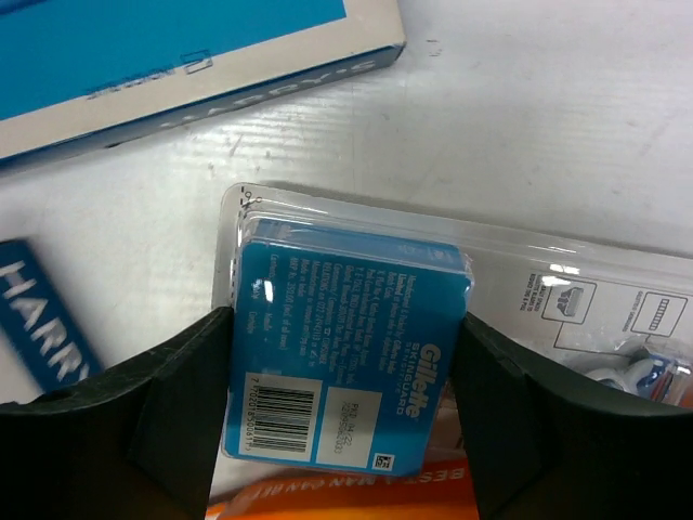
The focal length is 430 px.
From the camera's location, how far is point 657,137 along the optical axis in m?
0.163

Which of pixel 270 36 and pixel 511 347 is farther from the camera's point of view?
pixel 270 36

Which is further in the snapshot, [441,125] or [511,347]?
[441,125]

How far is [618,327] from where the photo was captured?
17.0 cm

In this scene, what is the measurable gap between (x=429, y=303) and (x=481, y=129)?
78 mm

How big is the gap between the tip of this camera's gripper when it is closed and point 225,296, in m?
0.051

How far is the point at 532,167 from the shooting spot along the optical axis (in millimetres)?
166

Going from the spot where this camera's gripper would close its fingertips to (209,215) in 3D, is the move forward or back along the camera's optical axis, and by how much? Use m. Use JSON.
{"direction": "forward", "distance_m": 0.023}

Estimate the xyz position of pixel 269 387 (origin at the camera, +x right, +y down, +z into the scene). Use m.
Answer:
(-0.024, 0.041, 0.137)

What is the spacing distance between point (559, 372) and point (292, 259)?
2.85 inches

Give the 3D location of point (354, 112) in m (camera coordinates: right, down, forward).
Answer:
(0.004, -0.055, 0.161)

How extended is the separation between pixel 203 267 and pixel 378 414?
0.303ft

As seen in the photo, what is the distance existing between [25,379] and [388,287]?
136 millimetres

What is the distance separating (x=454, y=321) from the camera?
128 mm

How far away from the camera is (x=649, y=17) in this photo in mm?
153

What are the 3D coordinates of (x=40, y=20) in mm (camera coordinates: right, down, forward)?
(-90, -71, 125)

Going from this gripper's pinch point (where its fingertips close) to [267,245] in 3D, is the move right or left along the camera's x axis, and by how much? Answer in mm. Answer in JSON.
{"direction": "left", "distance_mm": 19}

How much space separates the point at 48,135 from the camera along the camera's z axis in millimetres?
134

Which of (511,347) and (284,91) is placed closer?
(511,347)

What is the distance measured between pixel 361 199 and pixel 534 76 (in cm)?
7.9

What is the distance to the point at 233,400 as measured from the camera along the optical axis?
0.138 m

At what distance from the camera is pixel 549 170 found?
0.545ft

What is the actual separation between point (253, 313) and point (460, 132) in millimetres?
103

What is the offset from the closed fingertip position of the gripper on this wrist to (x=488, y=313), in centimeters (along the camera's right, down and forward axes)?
(6.2, 0.4, 2.3)

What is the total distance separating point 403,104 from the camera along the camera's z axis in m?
0.161

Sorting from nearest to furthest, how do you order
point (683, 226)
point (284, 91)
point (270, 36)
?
point (270, 36) < point (284, 91) < point (683, 226)

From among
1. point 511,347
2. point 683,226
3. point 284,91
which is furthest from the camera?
point 683,226
